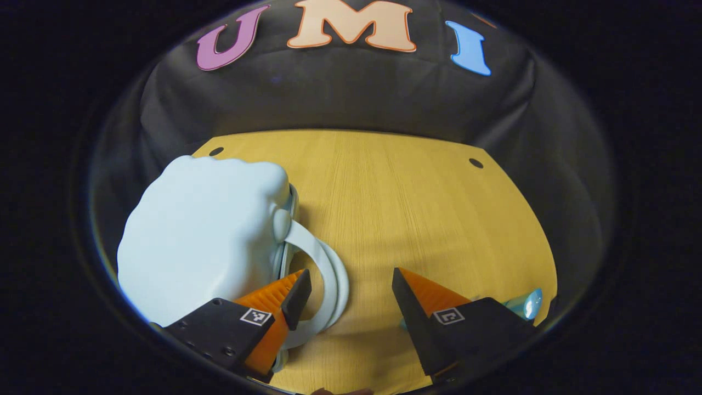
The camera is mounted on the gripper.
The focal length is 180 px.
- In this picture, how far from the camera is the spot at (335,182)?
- 35.7 cm
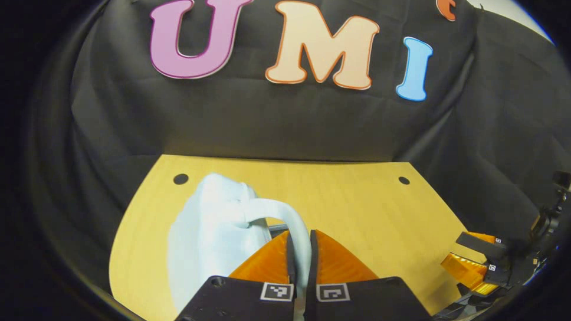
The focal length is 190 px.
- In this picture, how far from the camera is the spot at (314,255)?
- 10.1 cm
